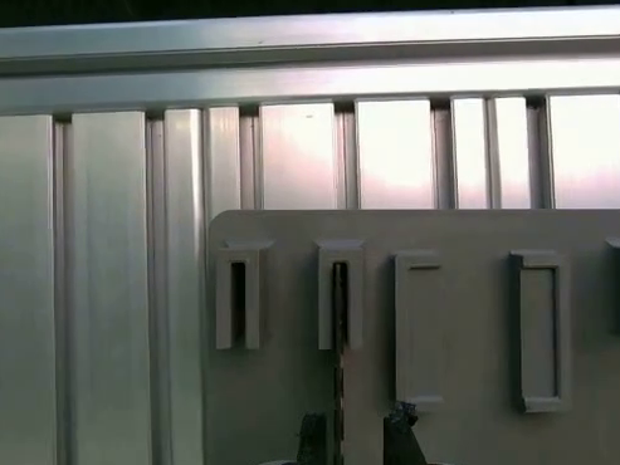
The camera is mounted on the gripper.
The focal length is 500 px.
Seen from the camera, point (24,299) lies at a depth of 0.207 m.
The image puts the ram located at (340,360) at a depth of 0.182 m.
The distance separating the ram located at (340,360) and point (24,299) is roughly 0.133 m.
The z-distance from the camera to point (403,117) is 0.204 m.
